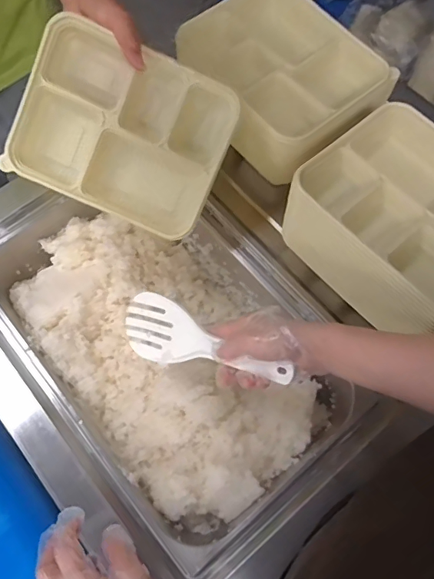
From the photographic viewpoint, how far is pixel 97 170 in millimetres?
611

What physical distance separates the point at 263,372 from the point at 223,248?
0.24 metres

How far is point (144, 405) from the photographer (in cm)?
64.1

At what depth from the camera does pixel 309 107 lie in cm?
63.8

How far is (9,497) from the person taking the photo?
0.54 m

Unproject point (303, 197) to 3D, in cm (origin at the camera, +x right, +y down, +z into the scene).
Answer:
(9.6, -10.2, 53.8)

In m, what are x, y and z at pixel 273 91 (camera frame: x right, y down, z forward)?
(0.076, -0.265, 0.649)

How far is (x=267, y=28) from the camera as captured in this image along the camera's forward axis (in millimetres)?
735

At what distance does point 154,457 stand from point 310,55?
0.62 metres

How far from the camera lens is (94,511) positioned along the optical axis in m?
0.54

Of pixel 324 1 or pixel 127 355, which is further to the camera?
pixel 324 1

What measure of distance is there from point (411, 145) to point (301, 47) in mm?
243

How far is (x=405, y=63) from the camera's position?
137.4 cm

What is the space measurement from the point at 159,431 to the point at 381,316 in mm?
319

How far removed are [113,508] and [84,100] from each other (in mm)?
496

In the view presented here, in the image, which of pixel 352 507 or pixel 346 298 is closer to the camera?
pixel 352 507

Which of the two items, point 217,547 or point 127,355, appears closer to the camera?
point 217,547

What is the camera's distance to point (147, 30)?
2.01 meters

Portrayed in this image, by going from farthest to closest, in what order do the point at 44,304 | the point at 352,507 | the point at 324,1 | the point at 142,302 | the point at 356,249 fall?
the point at 324,1
the point at 44,304
the point at 142,302
the point at 356,249
the point at 352,507

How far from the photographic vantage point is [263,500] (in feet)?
1.86

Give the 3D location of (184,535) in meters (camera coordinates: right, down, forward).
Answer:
(-0.041, 0.314, 0.591)

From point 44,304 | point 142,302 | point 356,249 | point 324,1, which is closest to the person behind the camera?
point 356,249

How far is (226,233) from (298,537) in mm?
473
